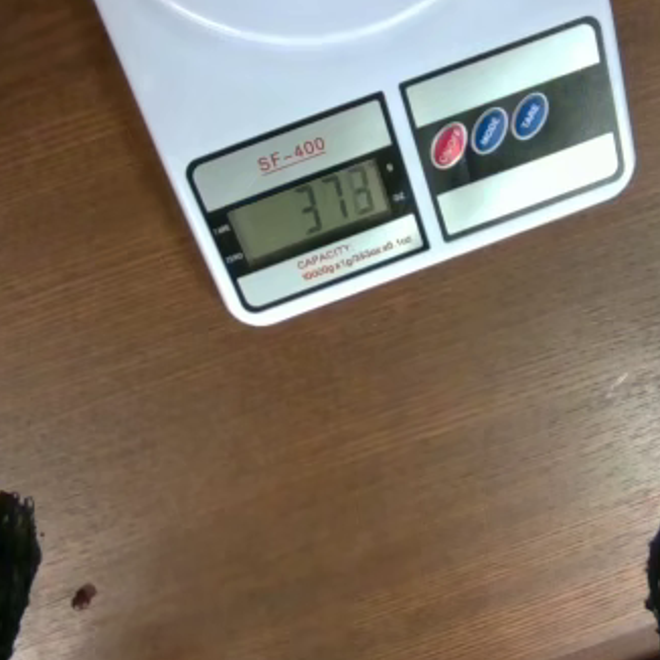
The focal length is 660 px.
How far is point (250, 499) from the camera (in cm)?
26.5
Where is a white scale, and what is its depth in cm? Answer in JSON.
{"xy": [379, 90], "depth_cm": 21.0}
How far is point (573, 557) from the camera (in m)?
0.286
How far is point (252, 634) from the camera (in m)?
0.280
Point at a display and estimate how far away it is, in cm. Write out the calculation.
Location: (302, 215)
Edge pixels: (239, 239), (381, 184)
Size in pixels = sqrt((381 - 239)^2 + (239 - 184)^2) = 152 px
True size ≈ 5.1 cm
Depth = focal length * true size / size in pixels = 660 * 5.1 / 152 = 22.1 cm
